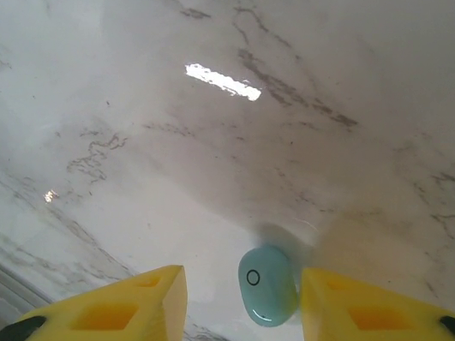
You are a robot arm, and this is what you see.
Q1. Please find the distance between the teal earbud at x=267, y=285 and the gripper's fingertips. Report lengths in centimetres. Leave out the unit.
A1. 0.7

